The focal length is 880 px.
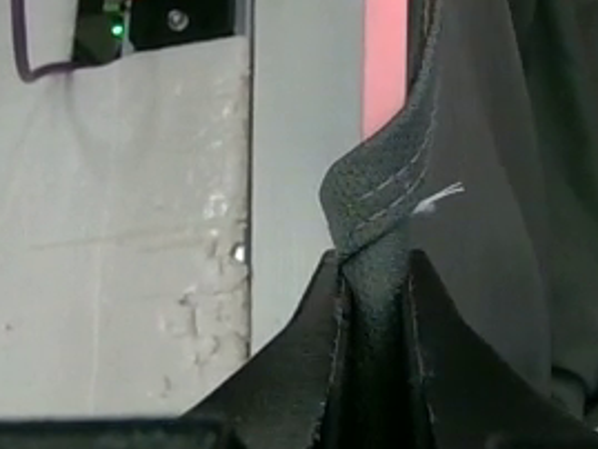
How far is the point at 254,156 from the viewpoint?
21.24 inches

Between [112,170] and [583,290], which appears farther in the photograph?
[112,170]

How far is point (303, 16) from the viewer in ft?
1.845

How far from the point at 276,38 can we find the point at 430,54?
43.8 cm

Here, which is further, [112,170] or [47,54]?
[47,54]

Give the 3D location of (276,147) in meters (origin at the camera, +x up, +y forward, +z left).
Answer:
(0.047, 0.537, 0.013)

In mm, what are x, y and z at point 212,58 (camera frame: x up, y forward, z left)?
(107, 564, 55)

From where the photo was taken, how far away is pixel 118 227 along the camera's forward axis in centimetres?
54.5

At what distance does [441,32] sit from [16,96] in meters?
0.505

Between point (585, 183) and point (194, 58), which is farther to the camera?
point (194, 58)

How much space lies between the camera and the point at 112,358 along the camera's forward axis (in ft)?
1.703

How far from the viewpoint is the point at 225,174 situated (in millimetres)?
536

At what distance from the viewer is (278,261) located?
1.690ft

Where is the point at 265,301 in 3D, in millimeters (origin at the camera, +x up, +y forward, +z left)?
(-43, 509, 18)

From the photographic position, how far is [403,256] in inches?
5.12

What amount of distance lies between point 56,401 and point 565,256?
296 millimetres

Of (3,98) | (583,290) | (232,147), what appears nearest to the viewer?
(583,290)

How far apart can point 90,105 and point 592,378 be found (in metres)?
0.354

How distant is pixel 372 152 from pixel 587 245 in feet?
1.106

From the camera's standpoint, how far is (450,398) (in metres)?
0.083

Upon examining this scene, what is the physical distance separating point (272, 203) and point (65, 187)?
0.444ft

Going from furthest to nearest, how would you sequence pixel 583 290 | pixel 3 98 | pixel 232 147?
pixel 3 98 > pixel 232 147 > pixel 583 290

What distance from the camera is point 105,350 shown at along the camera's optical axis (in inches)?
20.54
